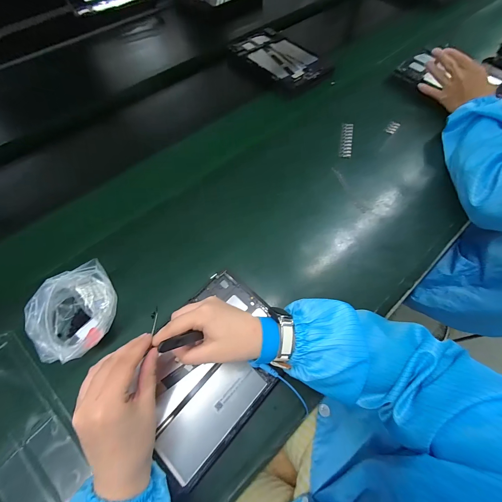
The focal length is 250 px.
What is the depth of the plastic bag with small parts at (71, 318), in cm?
33.8
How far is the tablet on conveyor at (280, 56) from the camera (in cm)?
62.7
